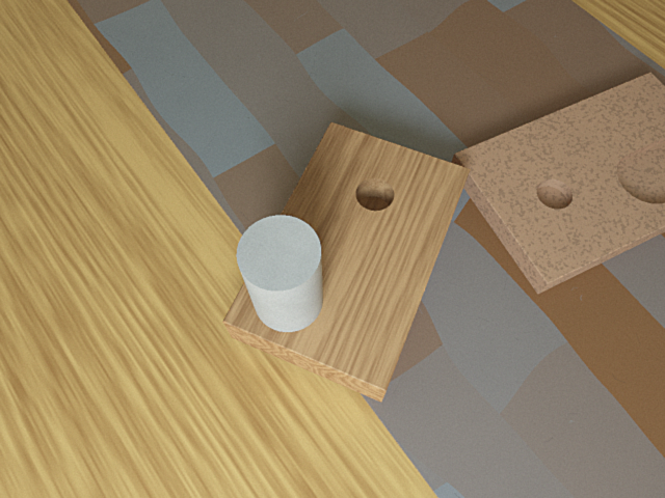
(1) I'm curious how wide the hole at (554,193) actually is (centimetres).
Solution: 2.0 cm
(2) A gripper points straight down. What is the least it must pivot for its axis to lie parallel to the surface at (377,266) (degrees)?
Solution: 90 degrees
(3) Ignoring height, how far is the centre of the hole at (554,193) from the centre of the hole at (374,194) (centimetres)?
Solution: 10.1 cm
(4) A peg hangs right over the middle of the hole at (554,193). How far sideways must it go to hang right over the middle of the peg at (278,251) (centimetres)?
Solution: 15.9 cm
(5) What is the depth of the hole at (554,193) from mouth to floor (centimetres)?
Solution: 0.7 cm
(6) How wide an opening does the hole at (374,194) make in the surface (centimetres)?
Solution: 2.0 cm
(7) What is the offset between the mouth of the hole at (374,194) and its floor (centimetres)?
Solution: 1.9 cm
